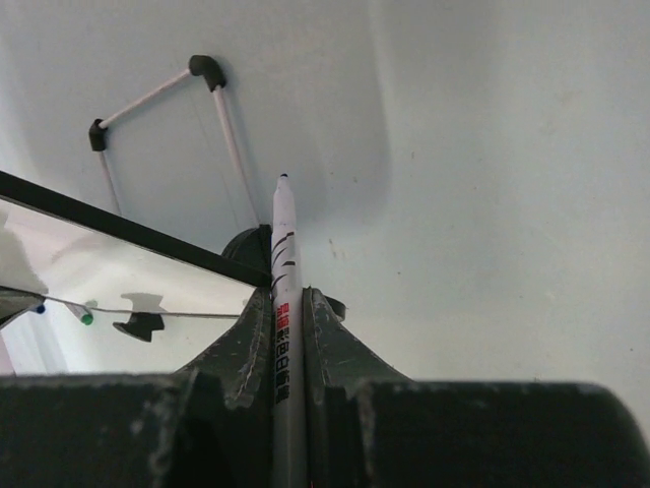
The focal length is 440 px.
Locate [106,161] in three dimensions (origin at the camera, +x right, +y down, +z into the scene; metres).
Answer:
(-0.174, -0.066, 0.333)

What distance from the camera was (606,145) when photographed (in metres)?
0.146

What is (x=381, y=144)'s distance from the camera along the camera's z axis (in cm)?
19.1

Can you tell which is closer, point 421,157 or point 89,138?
point 421,157

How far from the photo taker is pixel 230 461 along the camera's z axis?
0.037 m

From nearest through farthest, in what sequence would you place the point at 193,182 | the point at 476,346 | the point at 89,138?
the point at 476,346 → the point at 193,182 → the point at 89,138

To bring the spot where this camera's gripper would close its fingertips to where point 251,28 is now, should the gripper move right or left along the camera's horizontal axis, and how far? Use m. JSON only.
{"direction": "left", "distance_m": 0.025}

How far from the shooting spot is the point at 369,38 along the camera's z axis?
0.592 feet

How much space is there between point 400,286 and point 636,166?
3.89 inches

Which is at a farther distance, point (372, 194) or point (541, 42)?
point (372, 194)

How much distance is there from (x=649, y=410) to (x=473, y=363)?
6.0 cm

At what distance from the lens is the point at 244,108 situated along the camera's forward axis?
0.758 feet

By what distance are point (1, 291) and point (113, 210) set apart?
0.103 meters

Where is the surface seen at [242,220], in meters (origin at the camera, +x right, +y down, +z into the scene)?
(-0.050, -0.014, 0.257)

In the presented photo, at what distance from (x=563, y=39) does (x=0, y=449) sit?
0.562ft

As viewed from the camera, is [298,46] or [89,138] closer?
[298,46]

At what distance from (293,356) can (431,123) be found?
0.122 metres

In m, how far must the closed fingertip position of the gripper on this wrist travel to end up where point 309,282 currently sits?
0.091

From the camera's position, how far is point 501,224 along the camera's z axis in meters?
0.172

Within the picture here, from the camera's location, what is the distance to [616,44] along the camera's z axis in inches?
5.40

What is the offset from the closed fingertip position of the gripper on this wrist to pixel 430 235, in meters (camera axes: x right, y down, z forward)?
(0.056, -0.021, 0.041)

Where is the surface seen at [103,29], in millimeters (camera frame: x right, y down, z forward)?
(-152, -147, 287)

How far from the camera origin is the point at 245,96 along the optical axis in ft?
0.750

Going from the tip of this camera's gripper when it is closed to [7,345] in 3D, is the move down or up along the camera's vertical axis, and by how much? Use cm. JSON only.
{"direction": "down", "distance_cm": 15.2}

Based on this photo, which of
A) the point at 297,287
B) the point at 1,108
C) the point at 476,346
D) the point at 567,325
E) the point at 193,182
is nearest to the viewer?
the point at 297,287

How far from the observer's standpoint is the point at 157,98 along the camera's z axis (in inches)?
10.72

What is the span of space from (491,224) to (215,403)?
0.524 ft
